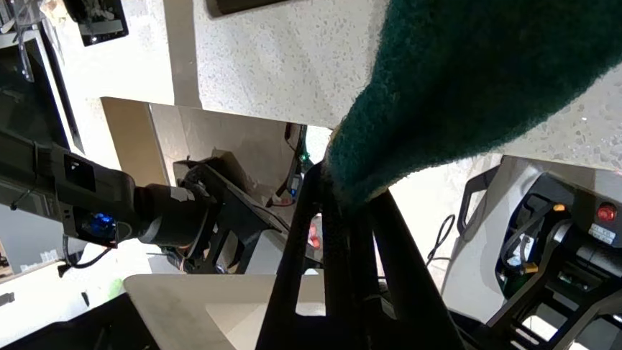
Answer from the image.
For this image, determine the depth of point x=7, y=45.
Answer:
1173 mm, roughly.
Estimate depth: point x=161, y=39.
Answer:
Point x=161, y=39 sits about 631 mm away.
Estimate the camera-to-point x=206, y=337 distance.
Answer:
Somewhere near 308 mm.
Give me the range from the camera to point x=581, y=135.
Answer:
Estimated at 220 mm.
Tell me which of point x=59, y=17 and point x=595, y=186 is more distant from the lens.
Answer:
Probably point x=59, y=17.
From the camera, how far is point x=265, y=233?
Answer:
About 569 mm.
